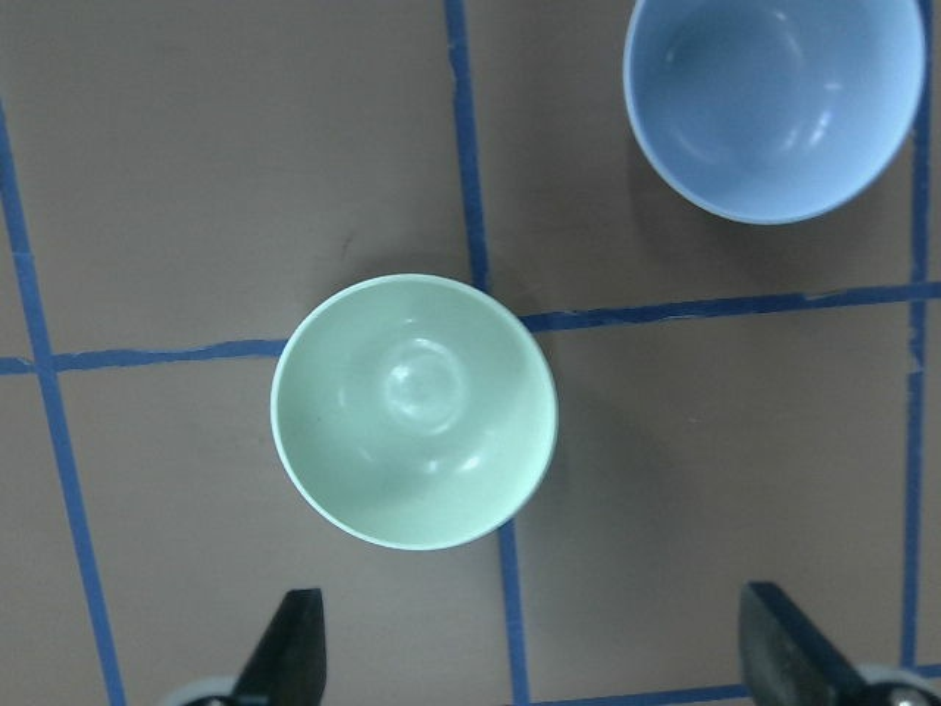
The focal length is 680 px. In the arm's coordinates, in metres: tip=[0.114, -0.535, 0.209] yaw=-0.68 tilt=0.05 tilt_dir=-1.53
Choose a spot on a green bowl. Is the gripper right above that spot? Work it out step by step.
Green bowl: pixel (416, 411)
Going straight down, the gripper lands at: (487, 404)
Gap right in the picture: about -0.038 m
Gap up in the picture: about -0.004 m
Picture right, in the arm's axes = (cos(yaw), sin(yaw)) = (cos(-0.68), sin(-0.68)) = (0.778, -0.629)
Picture up, in the arm's axes = (-sin(yaw), cos(yaw)) = (0.629, 0.778)
Move = gap right * picture right + gap up * picture up = -0.038 * (0.778, -0.629) + (-0.004) * (0.629, 0.778) = (-0.032, 0.021) m
Target = tip + move = (0.114, -0.535) + (-0.032, 0.021) = (0.082, -0.514) m
Distance to move = sqrt((-0.032)^2 + 0.021^2) = 0.038 m
Lined up (within 0.02 m)? 0.038 >= 0.02, so no
